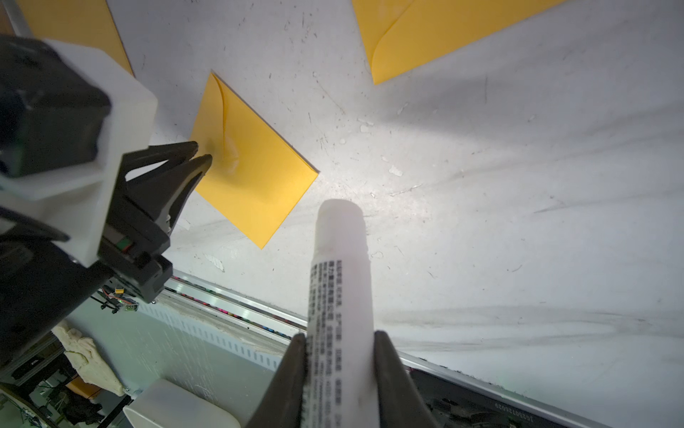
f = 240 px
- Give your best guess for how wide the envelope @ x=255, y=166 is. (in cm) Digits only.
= 11.0
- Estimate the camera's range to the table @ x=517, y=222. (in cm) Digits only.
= 16.4
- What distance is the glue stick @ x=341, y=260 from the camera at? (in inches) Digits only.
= 3.6
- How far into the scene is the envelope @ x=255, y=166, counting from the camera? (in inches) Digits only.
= 8.2
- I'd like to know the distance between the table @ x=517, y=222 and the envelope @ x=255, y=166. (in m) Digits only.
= 0.205
